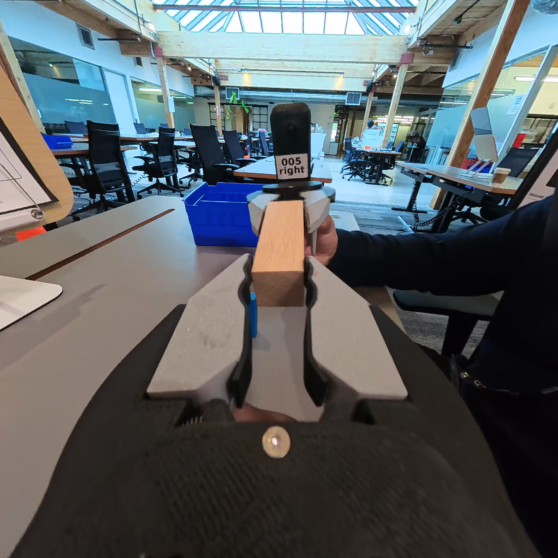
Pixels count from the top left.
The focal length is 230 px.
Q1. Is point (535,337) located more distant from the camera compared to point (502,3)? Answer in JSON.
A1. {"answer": false}

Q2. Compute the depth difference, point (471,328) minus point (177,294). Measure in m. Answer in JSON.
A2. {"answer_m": 0.159}

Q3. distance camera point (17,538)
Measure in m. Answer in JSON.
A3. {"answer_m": 0.146}

